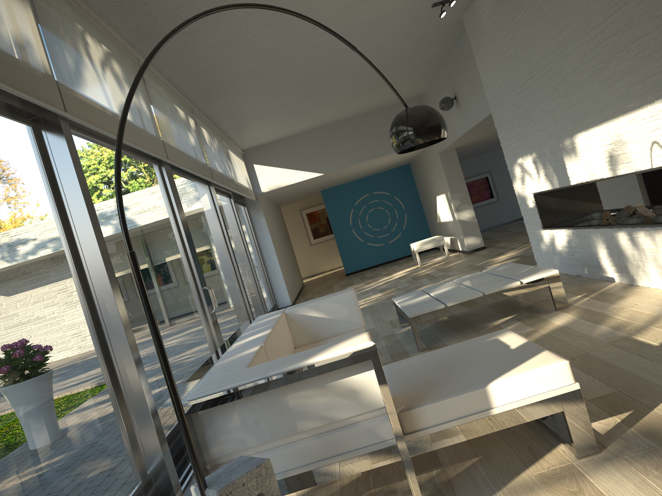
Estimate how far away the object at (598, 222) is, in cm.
540.5
